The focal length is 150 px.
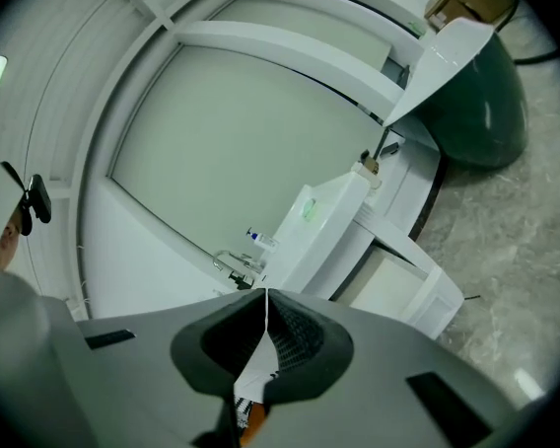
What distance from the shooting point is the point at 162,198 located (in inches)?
37.95

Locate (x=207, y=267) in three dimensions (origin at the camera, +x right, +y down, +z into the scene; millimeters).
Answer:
(-478, 298, 910)

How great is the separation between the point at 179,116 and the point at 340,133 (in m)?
1.223

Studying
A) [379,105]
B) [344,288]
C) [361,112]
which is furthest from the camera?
[361,112]

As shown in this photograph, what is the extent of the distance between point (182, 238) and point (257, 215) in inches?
24.25

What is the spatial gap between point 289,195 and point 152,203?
3.632ft

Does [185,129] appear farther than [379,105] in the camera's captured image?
Yes

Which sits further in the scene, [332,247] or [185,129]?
[185,129]

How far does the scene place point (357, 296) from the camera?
0.393 m

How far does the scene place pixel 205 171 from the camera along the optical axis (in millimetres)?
931

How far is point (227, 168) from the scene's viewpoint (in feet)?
3.048

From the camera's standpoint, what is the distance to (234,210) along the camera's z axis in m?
0.979

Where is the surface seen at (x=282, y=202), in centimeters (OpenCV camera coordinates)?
(1.7, -13.9, 97.0)

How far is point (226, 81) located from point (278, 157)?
0.763 meters

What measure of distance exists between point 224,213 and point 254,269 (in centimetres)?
46.0

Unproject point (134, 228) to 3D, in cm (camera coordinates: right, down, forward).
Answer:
(-107.1, 4.9, 82.0)

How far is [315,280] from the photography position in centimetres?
34.2

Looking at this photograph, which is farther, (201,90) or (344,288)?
(201,90)

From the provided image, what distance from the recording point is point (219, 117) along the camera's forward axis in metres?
0.863

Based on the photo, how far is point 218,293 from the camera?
2.595 feet

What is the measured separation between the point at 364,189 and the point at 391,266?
9.46 inches

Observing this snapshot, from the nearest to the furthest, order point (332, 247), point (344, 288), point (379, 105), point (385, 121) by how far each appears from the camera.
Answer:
point (332, 247), point (344, 288), point (385, 121), point (379, 105)

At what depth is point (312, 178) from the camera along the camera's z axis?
94.2cm
